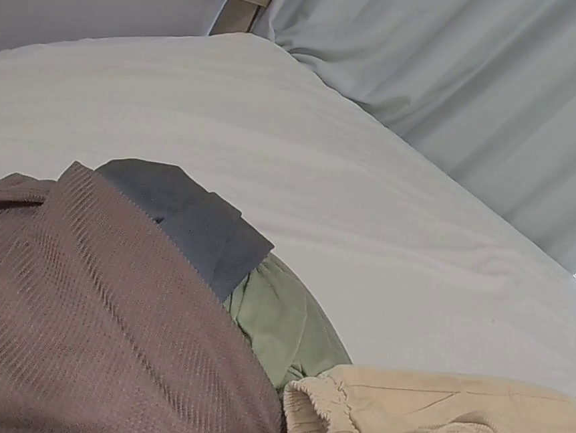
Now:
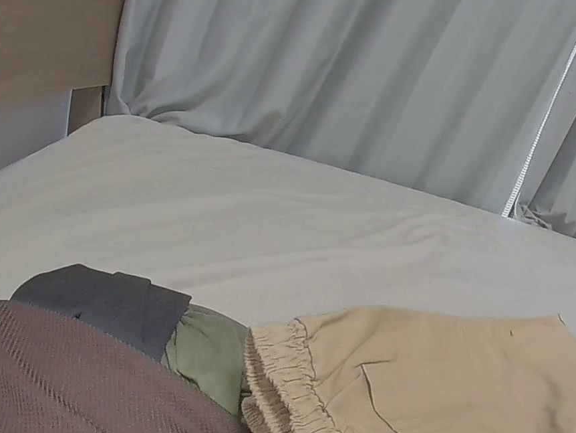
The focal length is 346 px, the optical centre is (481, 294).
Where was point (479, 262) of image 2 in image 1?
[541, 317]
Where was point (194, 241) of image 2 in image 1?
[293, 190]
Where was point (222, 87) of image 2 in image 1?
[368, 55]
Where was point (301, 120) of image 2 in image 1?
[426, 114]
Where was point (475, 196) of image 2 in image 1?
[555, 248]
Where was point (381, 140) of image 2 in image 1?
[491, 162]
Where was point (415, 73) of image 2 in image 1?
[546, 113]
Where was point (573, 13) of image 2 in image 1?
out of view
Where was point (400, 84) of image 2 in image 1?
[529, 118]
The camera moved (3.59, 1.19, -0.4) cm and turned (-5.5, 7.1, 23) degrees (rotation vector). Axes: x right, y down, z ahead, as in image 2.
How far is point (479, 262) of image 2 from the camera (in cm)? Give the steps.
Same point in image 1: (541, 317)
Lens distortion: small
Corrected for the turn = (541, 317) rotated by (5.5, -7.1, -23) degrees = (496, 268)
Disparity in x = 496 - 479 = 17 px
Pixels from centre = 496 - 481 = 15 px
Depth = (focal length * move right - pixels from centre * move ahead) / disparity = (346 * 3.59 - 15 * (-0.4)) / 17 = (1242.14 - (-6)) / 17 = 1248.14 / 17 = 73.4 cm
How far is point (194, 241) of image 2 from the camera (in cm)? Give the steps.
Same point in image 1: (293, 190)
Lens distortion: too large to triangulate
Depth by eye ~ 34.1 cm
